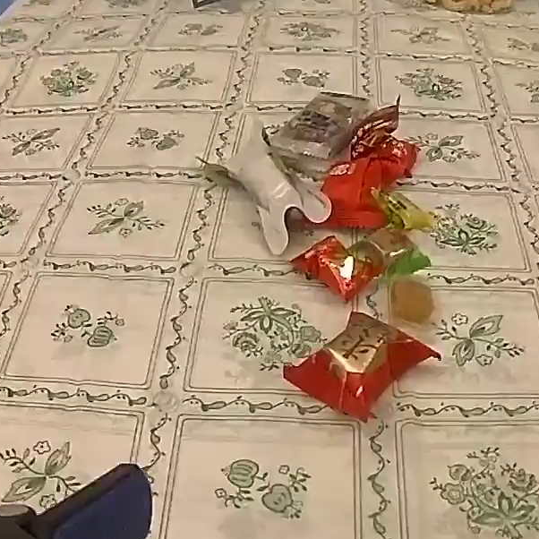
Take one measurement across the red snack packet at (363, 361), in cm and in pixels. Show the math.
Real size ≈ 4.8 cm
Endpoints: (319, 400), (399, 330)
Apparent size = √((399 − 319)² + (400 − 330)²) = 106 px
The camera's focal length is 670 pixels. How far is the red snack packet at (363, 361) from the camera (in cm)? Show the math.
Distance from the camera = focal length × real size ÷ apparent size = 670 × 4.8 ÷ 106 = 30.3 cm
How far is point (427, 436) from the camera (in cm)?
30.5
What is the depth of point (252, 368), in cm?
32.5
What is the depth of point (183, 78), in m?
0.505
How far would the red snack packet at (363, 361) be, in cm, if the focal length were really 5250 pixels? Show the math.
Distance from the camera = focal length × real size ÷ apparent size = 5250 × 4.8 ÷ 106 = 237.7 cm
